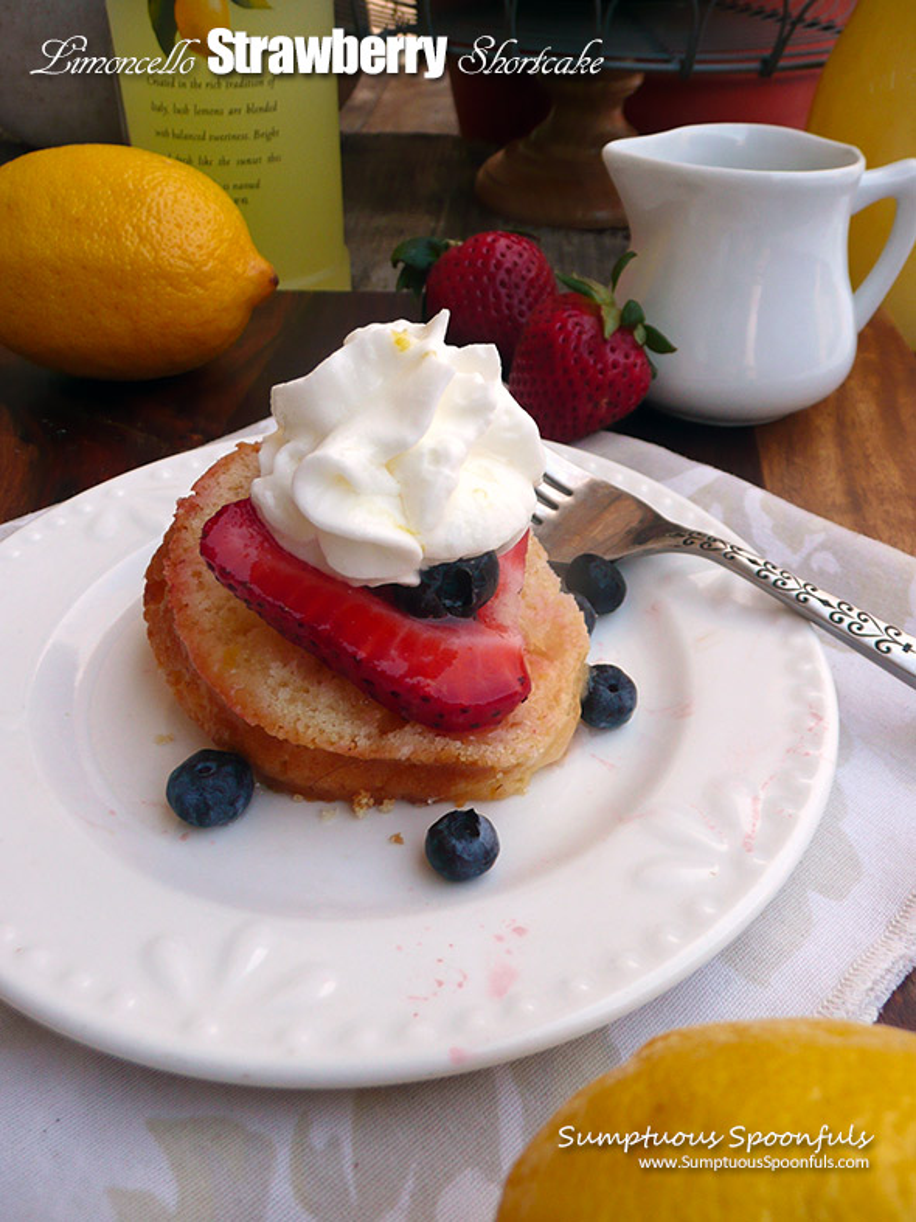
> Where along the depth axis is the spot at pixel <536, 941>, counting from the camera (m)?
0.229 m.
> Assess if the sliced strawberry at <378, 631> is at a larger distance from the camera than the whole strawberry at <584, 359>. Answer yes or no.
No.
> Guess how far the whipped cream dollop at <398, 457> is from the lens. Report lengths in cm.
26.7 cm.
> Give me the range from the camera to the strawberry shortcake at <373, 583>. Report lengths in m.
0.261 m.
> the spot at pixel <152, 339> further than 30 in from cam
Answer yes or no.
No.
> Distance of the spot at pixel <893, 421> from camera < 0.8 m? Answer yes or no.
Yes.
